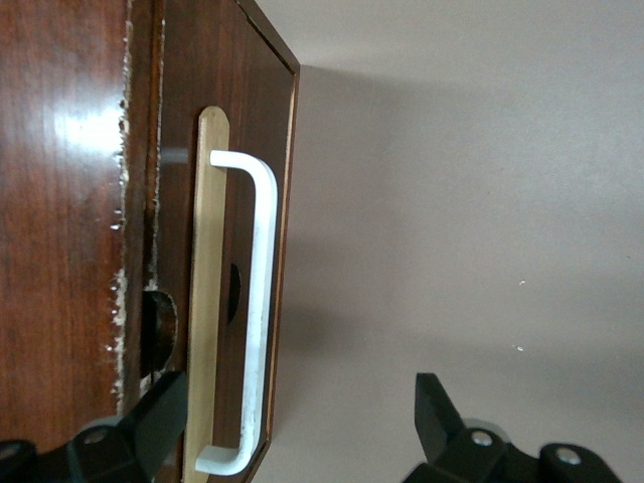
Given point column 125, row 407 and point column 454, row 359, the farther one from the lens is point column 454, row 359.
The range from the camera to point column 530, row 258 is 307 mm.
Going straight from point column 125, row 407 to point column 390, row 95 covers 281 mm.
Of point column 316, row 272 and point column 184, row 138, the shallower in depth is point column 184, row 138.
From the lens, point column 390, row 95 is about 316 mm away.
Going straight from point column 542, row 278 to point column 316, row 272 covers 184 mm.
